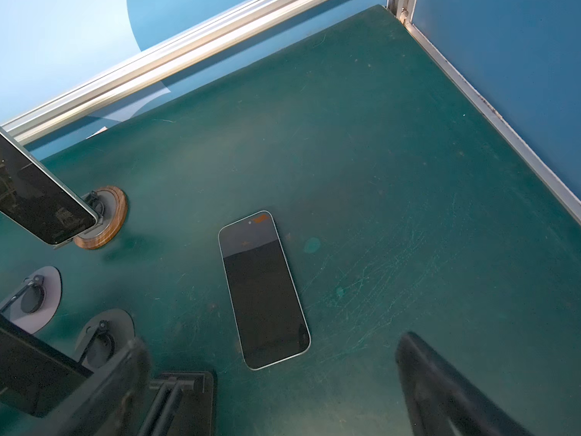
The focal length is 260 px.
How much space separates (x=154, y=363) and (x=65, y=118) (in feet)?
1.17

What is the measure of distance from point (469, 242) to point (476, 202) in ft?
0.14

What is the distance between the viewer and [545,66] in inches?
10.29

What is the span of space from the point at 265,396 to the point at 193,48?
16.23 inches

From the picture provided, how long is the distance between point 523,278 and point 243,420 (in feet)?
0.92

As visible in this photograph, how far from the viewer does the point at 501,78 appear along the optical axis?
1.014 ft

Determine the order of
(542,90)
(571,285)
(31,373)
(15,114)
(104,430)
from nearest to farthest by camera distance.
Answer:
(104,430)
(31,373)
(571,285)
(542,90)
(15,114)

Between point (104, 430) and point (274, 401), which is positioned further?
point (274, 401)

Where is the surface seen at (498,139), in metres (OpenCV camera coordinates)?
(0.226, -0.081, 0.300)

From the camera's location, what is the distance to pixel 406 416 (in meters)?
0.23

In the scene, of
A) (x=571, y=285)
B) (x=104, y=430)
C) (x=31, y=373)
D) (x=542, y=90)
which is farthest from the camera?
(x=542, y=90)

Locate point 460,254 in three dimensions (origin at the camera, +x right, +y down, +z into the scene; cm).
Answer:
(16.2, 3.2, 26.8)

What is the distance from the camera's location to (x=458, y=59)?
0.36m

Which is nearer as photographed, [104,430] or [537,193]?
[104,430]

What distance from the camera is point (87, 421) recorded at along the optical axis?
2.50 inches

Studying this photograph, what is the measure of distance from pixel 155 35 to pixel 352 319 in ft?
1.44

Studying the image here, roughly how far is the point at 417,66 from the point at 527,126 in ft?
0.46

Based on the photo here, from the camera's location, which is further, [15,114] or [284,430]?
[15,114]

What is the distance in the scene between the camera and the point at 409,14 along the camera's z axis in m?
0.41

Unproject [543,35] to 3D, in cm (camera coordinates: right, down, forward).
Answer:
(23.6, -16.1, 25.4)

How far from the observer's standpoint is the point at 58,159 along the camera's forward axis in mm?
428

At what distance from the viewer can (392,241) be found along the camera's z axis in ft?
0.93

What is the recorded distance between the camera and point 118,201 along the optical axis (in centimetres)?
35.7
